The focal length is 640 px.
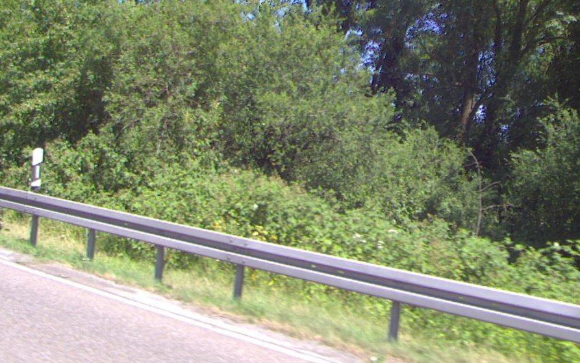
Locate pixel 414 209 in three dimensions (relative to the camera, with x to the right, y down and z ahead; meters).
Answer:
(3.47, 0.76, 17.69)

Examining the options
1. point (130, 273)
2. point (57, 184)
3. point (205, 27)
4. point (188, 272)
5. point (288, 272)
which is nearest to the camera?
point (288, 272)

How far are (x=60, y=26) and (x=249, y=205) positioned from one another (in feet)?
23.3

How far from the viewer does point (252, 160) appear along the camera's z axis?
1739 cm

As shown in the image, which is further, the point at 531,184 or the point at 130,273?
the point at 531,184

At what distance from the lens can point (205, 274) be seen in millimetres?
9869

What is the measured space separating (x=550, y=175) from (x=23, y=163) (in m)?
15.3

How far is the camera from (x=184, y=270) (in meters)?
10.1

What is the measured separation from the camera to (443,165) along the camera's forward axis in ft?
62.6

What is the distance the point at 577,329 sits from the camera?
534 centimetres

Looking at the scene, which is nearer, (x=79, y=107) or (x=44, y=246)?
(x=44, y=246)

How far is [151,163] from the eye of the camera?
13.2 metres

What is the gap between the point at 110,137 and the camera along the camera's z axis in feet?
44.0

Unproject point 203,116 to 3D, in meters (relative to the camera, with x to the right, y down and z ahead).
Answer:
(-1.94, -1.40, 14.57)

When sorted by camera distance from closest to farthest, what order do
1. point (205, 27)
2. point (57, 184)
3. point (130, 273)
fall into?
point (130, 273) → point (57, 184) → point (205, 27)

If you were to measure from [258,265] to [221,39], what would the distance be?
8796 millimetres

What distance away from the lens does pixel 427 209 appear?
17591 mm

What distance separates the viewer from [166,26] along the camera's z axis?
14.8 m

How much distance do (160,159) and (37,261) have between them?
5777 mm

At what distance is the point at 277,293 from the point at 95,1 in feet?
32.2

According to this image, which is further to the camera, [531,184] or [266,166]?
[531,184]

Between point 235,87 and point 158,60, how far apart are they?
1928 millimetres

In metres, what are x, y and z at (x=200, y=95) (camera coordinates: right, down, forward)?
(-2.14, -1.99, 15.54)
